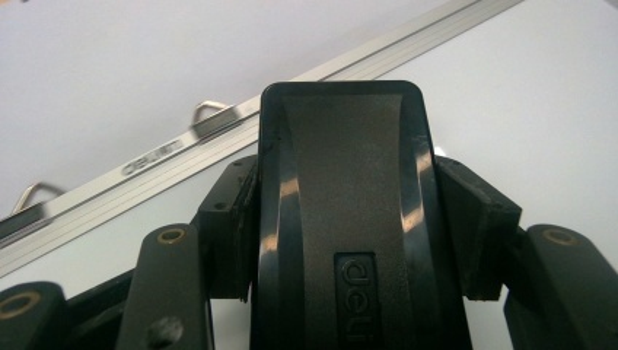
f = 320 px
Identify the one closer to the camera: the black board eraser seen at column 343, row 212 or the surface at column 582, row 257.
=> Looks like the surface at column 582, row 257.
Identify the one closer to the camera: the surface at column 395, row 298 or the surface at column 207, row 114.
=> Looks like the surface at column 395, row 298.
Identify the one closer to the camera: the surface at column 312, row 105 or the surface at column 244, row 40.
=> Looks like the surface at column 312, row 105.
Identify the one closer to the camera: the surface at column 389, row 174 or the surface at column 89, row 54.
=> Looks like the surface at column 389, row 174.
